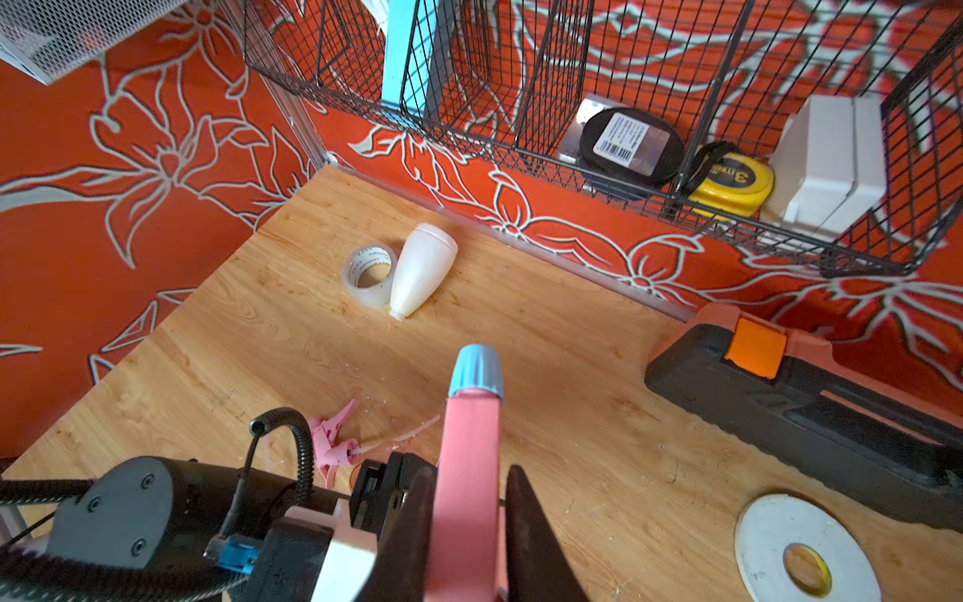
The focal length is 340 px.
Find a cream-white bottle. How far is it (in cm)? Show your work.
Position in the image: (426, 260)
Opposite edges: (396, 318), (440, 229)
Size in the image = √((440 − 396)² + (318 − 229)²) = 99 px
Physical size ≈ 14.9 cm
Distance = focal length × physical size ÷ size in the image = 340 × 14.9 ÷ 99 = 51.2 cm
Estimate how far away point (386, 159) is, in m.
0.684
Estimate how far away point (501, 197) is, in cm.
57.6
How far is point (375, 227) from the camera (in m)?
0.666
